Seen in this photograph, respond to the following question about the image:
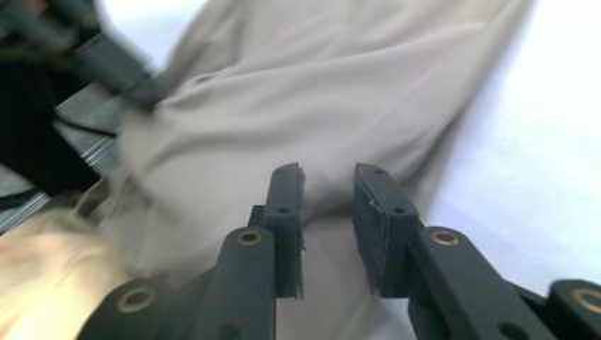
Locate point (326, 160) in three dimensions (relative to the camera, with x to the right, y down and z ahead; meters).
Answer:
(0.011, -0.004, 0.126)

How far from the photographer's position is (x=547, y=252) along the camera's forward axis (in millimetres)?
86

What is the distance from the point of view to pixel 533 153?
4.69 inches

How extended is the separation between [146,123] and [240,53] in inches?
2.89

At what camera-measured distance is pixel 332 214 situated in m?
0.118

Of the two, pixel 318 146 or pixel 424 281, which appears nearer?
pixel 424 281

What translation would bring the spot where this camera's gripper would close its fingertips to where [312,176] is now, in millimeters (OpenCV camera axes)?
(-4, -6, 7)

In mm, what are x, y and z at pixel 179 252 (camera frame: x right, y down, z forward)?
(-49, 34, 126)

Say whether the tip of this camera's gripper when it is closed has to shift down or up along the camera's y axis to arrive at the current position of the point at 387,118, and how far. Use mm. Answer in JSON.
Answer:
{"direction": "up", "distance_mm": 31}

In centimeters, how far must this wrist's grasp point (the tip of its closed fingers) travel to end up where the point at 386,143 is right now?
3.6

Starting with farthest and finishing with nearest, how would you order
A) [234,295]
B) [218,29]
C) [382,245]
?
[218,29], [382,245], [234,295]

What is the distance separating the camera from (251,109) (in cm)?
16.4

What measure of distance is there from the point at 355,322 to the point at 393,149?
0.222 feet

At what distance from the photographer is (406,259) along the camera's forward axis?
0.239 feet

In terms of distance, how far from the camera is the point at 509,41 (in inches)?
5.84

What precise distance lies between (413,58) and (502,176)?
0.086 metres

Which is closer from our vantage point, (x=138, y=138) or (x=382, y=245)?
(x=382, y=245)

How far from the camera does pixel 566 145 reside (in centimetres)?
11.7

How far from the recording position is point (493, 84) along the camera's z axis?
13.4cm

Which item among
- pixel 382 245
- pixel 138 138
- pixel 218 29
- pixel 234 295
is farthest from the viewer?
pixel 218 29

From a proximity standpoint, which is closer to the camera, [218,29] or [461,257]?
[461,257]

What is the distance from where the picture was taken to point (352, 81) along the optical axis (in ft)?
0.529

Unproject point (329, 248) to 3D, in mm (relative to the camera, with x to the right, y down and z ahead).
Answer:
(10, 27, 105)

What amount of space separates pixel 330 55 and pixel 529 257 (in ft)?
0.447

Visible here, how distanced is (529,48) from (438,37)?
1.63 inches

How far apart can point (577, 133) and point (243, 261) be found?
136 mm

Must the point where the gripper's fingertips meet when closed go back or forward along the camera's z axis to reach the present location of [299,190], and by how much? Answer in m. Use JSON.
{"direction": "back", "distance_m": 0.021}
